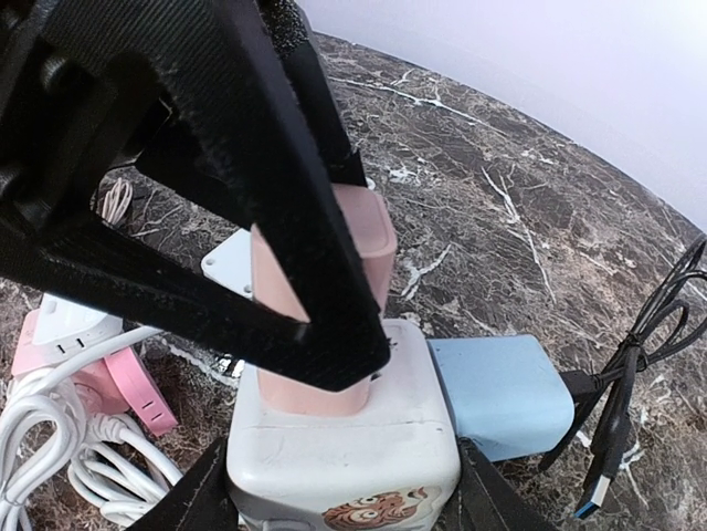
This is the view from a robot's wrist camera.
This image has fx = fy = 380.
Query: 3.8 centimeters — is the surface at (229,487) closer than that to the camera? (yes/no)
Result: no
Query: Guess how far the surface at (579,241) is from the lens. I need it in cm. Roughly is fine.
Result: around 33 centimeters
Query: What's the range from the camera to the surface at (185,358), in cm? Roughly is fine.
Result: around 26 centimeters
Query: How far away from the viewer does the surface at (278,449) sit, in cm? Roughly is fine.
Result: around 8 centimeters
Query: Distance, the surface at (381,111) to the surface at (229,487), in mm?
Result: around 442 millimeters
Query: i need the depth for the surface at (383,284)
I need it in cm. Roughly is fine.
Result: around 7 centimeters
